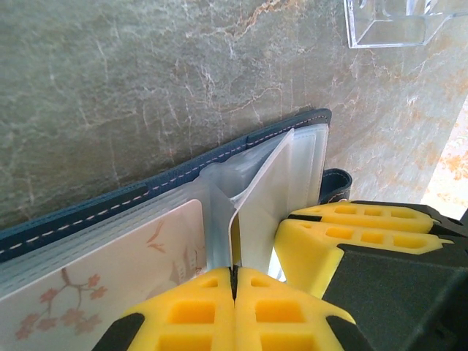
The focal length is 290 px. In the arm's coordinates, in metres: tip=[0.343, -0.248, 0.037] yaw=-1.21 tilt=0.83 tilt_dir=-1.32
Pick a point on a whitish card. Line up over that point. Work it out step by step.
Whitish card: pixel (110, 285)
Going straight down, the gripper lands at: (208, 263)
Error right in the picture ≈ -0.032 m
Error up in the picture ≈ 0.016 m (measured parallel to the ground, though from here the point appears below the landing spot)
Picture right, in the arm's axes = (cos(yaw), sin(yaw)) = (cos(-1.21), sin(-1.21)) = (0.353, -0.936)
Picture up, in the arm's axes = (-sin(yaw), cos(yaw)) = (0.936, 0.353)
Move = error right * picture right + error up * picture up = -0.032 * (0.353, -0.936) + 0.016 * (0.936, 0.353) = (0.004, 0.036) m
Target = tip + move = (0.343, -0.248) + (0.004, 0.036) = (0.347, -0.212) m
Distance to move = sqrt(0.004^2 + 0.036^2) = 0.036 m
Lined up to begin with (within 0.02 m)? 0.036 >= 0.02, so no
